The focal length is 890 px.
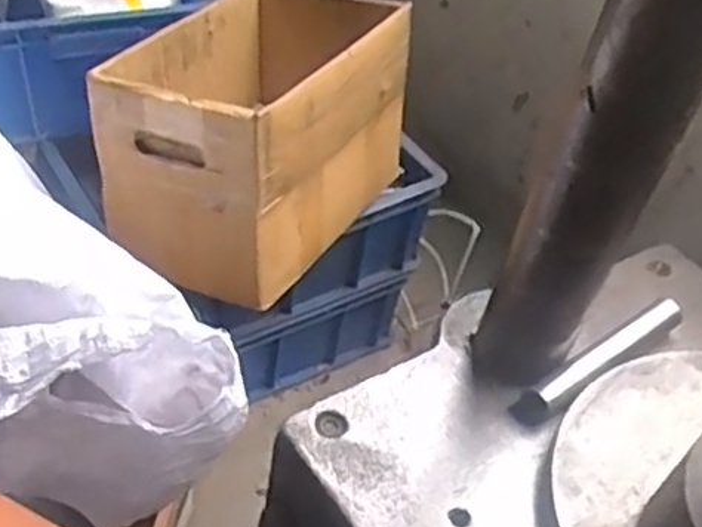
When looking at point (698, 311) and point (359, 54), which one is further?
point (359, 54)

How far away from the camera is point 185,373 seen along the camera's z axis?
0.644m

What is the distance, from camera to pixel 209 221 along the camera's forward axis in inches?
31.04

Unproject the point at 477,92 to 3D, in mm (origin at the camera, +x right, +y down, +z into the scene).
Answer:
(187, -257, 1399)

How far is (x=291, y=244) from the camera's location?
0.840 m

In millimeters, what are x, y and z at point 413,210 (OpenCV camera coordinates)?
(71, -60, 1058)

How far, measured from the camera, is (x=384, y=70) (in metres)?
0.900

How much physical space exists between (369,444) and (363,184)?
16.22 inches

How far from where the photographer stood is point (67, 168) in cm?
98.9

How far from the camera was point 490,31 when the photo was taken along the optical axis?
1.366 meters

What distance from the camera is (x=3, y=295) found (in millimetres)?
578

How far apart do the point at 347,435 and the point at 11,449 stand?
0.277 metres

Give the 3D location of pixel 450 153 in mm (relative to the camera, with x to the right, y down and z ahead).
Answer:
(153, -172, 1441)

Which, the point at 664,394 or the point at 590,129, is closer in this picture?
the point at 590,129

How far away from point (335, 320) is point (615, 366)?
1.650 feet

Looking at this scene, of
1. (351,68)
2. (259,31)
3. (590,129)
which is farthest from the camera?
(259,31)

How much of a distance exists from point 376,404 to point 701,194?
2.438ft

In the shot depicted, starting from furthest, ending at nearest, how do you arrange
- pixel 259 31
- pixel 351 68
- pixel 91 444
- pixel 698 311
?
pixel 259 31, pixel 351 68, pixel 698 311, pixel 91 444

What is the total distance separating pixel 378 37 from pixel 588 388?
0.407 m

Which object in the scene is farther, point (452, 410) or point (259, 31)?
point (259, 31)

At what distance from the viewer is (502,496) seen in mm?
578

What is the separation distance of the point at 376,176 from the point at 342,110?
5.93 inches

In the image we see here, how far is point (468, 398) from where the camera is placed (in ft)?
2.085
